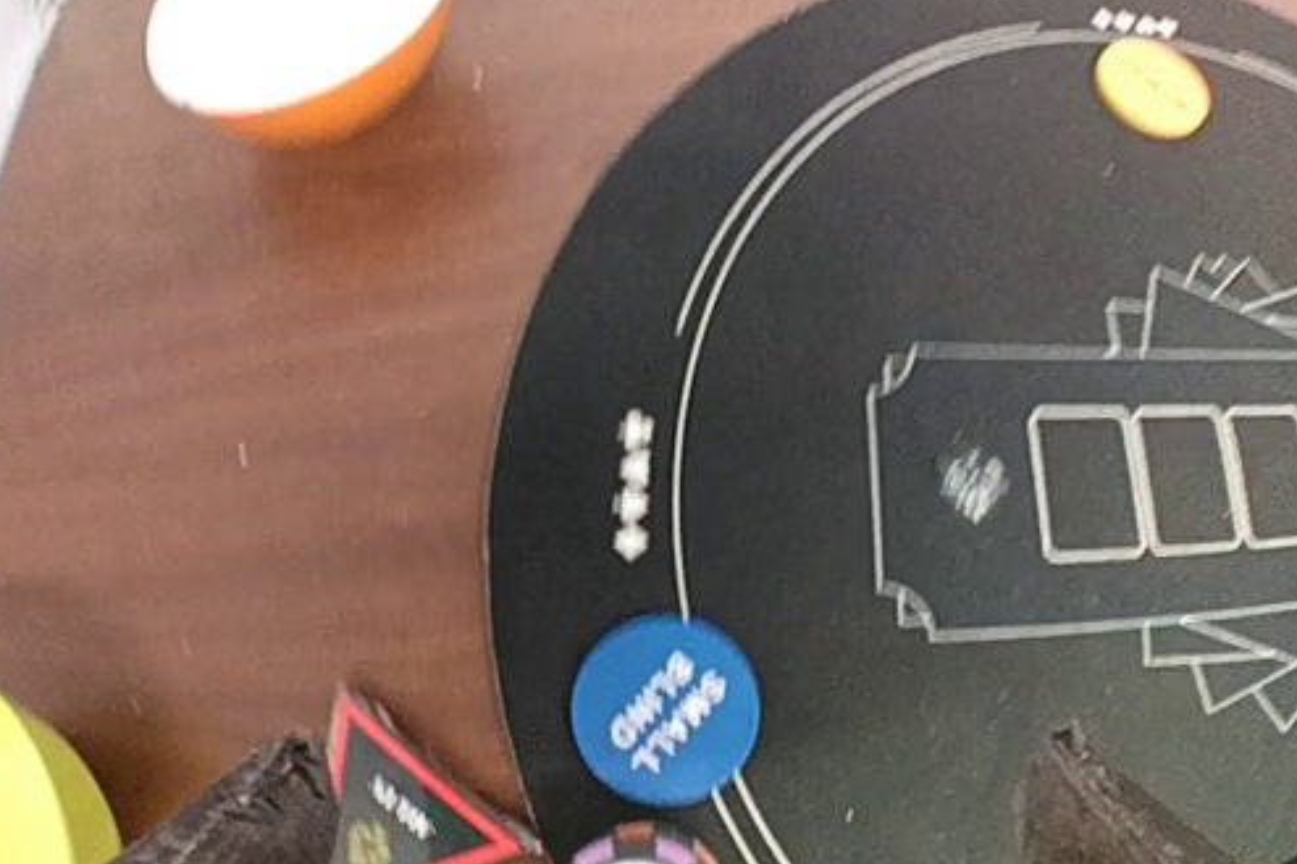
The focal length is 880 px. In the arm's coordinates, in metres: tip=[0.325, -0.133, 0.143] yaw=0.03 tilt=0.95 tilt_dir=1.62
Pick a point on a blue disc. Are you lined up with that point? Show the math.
Blue disc: at (668, 705)
Going straight down, the gripper lands at: (690, 799)
Offset right in the image: about -0.005 m
Offset up in the image: about 0.024 m
Image right, in the arm's axes = (cos(yaw), sin(yaw)) = (cos(0.03), sin(0.03)) = (1.000, 0.030)
Image up, in the arm's axes = (-sin(yaw), cos(yaw)) = (-0.030, 1.000)
Move = offset right * image right + offset up * image up = -0.005 * (1.000, 0.030) + 0.024 * (-0.030, 1.000) = (-0.006, 0.024) m
New position = tip + move = (0.325, -0.133) + (-0.006, 0.024) = (0.319, -0.109) m
Distance to move = sqrt((-0.006)^2 + 0.024^2) = 0.025 m
Lined up (within 0.02 m)? 0.025 >= 0.02, so no
